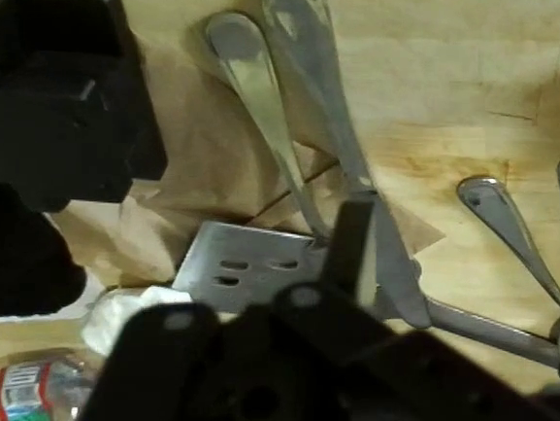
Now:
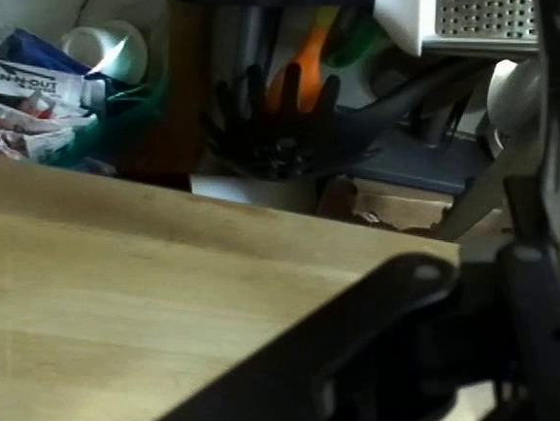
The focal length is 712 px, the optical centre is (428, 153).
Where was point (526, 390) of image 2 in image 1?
on the gripper
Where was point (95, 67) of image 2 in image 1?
out of view
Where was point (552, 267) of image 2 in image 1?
on the gripper
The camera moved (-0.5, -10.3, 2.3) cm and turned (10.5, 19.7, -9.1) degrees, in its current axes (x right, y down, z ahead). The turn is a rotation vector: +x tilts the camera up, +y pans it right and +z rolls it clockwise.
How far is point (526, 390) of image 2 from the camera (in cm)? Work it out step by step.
Match in image 1: it moves with the camera, so can't triangulate
Depth by eye ≈ 8.6 cm
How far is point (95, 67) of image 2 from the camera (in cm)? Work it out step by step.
Match in image 1: out of view, so can't triangulate
Depth by eye ≈ 32.9 cm
